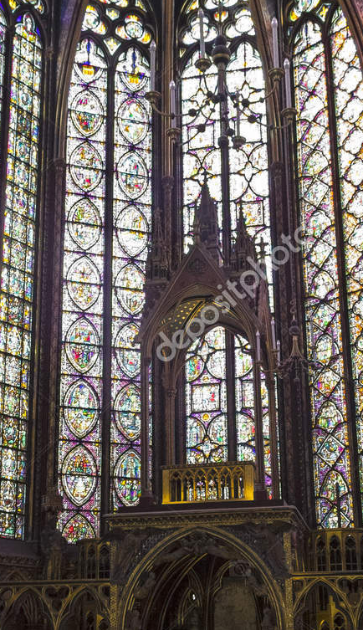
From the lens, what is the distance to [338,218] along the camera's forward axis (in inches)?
813

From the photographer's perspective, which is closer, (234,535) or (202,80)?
(234,535)

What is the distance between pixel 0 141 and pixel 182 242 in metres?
4.98

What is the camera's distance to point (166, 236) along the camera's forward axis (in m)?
18.4

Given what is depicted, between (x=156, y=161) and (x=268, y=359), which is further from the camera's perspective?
(x=156, y=161)

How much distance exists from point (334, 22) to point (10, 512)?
520 inches

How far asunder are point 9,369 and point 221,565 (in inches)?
235

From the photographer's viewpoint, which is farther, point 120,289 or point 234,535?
point 120,289

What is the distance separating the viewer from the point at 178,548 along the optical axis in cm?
1428

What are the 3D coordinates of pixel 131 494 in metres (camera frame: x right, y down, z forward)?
(-1.07, 3.83, 19.84)

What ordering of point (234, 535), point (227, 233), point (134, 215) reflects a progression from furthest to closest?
point (134, 215)
point (227, 233)
point (234, 535)

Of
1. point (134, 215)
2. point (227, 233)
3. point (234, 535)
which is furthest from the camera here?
point (134, 215)

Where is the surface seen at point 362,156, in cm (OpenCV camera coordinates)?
(389, -339, 2068)

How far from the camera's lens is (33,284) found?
67.3ft

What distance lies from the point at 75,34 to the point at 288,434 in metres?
10.8

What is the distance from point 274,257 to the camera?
20697 millimetres

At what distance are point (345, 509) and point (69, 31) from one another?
42.0ft

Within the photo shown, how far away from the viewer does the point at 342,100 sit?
21.5 meters

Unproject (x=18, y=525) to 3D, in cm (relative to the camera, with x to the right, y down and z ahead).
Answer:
(-326, 422, 1849)

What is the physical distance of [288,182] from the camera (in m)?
21.5

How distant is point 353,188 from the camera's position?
20.6 meters

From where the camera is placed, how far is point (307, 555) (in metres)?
15.8

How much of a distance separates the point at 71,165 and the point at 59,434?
652 cm
